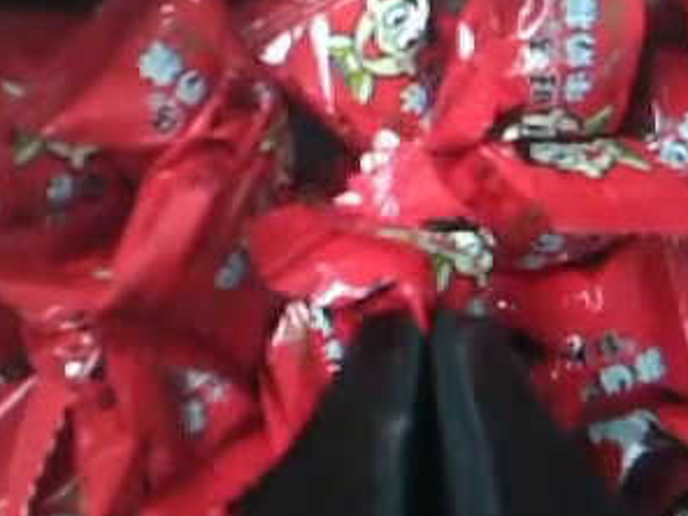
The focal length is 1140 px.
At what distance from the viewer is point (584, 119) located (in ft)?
0.462

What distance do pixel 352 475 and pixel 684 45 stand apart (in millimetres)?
88

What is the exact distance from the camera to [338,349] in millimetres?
145

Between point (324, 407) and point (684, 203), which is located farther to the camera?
point (684, 203)

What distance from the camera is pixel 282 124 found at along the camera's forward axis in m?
0.143

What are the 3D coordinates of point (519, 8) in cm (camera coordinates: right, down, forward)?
(2.1, -3.0, 13.5)

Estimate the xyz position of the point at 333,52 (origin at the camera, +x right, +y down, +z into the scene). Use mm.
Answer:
(-1, -26, 145)

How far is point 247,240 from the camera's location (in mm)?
138

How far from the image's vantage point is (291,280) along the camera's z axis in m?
0.140

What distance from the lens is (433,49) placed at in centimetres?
14.4

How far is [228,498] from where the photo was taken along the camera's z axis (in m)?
0.149

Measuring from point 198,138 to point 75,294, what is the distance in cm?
2.4

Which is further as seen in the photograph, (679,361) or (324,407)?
(679,361)

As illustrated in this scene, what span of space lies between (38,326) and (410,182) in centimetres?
4.8

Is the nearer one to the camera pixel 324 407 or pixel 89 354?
pixel 324 407

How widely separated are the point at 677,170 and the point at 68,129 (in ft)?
0.243

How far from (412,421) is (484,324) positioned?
2.1 cm

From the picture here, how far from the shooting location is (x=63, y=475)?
0.146m

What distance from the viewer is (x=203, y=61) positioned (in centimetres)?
13.9

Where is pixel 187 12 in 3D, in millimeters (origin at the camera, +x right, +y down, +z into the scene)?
(-19, -29, 137)
